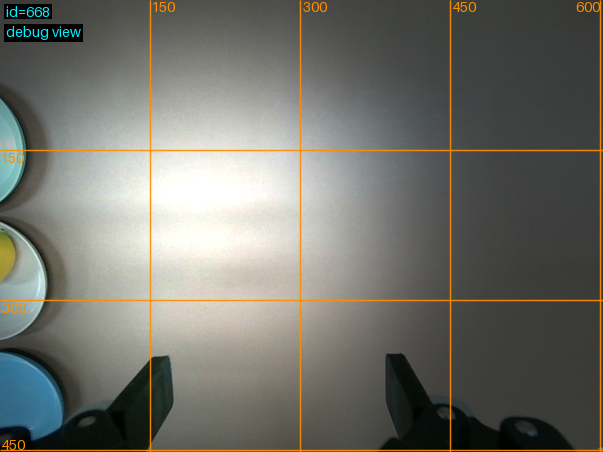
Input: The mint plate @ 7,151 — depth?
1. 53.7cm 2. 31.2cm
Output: 1. 53.7cm
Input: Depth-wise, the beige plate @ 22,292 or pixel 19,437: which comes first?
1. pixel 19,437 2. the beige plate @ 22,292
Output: 1. pixel 19,437
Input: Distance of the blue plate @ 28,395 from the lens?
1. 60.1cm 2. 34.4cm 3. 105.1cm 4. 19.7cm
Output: 1. 60.1cm
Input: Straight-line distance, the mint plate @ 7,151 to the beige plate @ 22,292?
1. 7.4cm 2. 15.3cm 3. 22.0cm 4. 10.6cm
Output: 3. 22.0cm
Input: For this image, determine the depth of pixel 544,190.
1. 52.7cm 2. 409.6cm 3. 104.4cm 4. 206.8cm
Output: 1. 52.7cm
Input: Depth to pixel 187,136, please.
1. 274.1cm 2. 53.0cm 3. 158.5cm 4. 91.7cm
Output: 2. 53.0cm
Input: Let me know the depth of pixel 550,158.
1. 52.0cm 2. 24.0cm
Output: 1. 52.0cm
